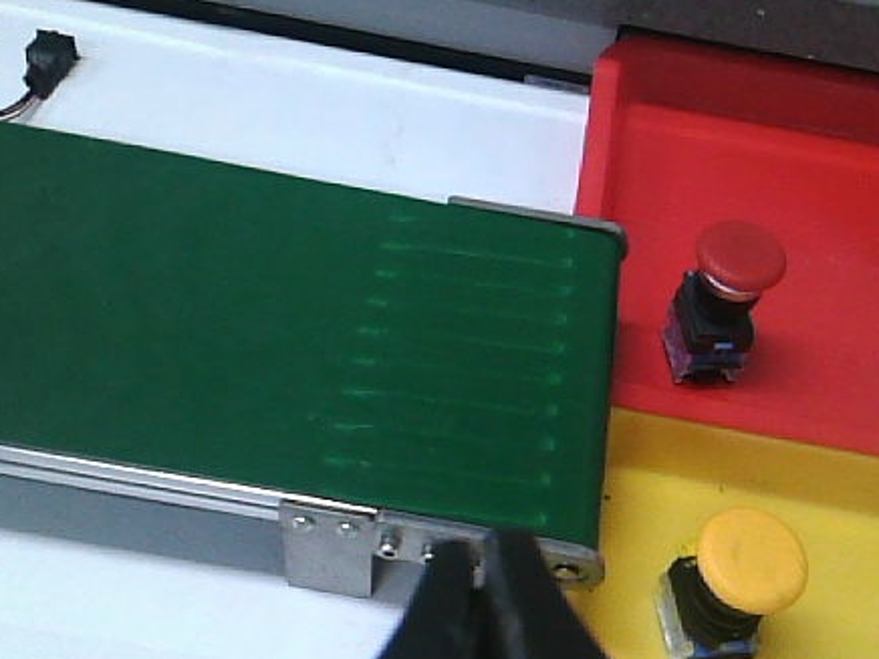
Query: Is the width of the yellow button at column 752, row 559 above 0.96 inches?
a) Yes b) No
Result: a
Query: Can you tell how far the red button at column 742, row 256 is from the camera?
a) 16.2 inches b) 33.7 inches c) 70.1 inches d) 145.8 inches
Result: a
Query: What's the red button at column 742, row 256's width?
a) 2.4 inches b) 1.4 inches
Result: b
